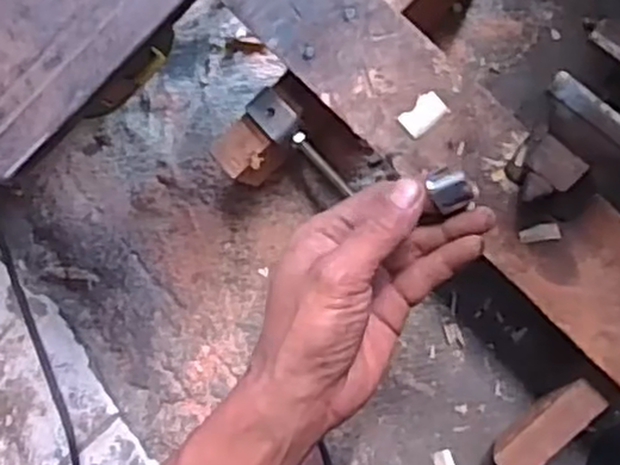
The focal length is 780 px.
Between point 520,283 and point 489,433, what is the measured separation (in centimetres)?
16.5

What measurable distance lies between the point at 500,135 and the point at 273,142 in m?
0.167

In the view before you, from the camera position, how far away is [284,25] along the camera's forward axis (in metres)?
0.545

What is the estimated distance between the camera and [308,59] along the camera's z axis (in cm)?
54.0

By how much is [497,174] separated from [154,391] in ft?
1.136

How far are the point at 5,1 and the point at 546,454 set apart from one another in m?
0.435

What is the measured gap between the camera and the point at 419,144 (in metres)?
0.518

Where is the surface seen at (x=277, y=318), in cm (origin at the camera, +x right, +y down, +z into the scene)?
(-1.6, 4.3, 39.1)

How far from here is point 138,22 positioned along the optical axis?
0.429 m

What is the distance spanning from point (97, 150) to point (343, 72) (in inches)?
10.36

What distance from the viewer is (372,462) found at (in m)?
0.628

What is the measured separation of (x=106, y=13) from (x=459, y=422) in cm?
39.9

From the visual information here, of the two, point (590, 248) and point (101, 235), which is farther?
point (101, 235)

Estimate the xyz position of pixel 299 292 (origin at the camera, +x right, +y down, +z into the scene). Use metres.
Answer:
(-0.005, 0.030, 0.383)

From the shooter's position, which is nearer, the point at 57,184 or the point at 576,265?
the point at 576,265

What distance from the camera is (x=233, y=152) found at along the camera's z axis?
0.577 m

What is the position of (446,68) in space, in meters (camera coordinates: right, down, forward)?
(0.092, -0.110, 0.518)

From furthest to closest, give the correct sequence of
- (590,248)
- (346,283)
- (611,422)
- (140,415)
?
(140,415)
(611,422)
(590,248)
(346,283)

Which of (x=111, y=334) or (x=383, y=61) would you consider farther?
(x=111, y=334)

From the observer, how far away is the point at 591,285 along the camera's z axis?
1.607 feet

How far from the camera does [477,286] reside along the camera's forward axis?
0.612 meters

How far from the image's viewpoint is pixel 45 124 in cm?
43.9

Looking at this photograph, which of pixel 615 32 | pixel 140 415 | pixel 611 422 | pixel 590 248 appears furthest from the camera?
pixel 140 415
